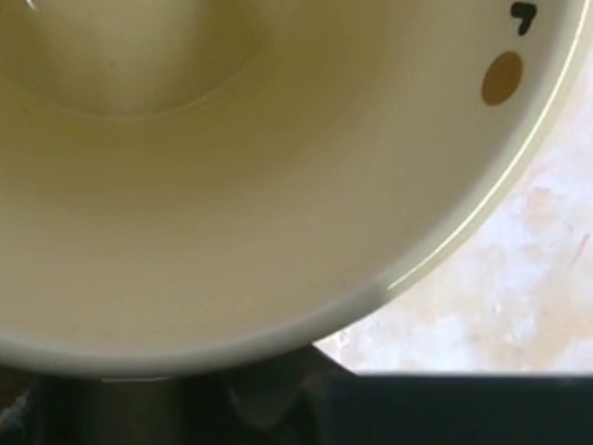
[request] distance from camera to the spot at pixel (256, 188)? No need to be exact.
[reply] 10 centimeters.
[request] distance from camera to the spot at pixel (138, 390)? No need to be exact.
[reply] 9 centimeters.
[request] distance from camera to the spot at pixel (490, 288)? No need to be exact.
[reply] 20 centimeters.
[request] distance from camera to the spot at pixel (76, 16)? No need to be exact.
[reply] 14 centimeters.
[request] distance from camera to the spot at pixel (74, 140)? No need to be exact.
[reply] 13 centimeters.
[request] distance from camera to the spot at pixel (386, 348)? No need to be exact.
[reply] 19 centimeters.
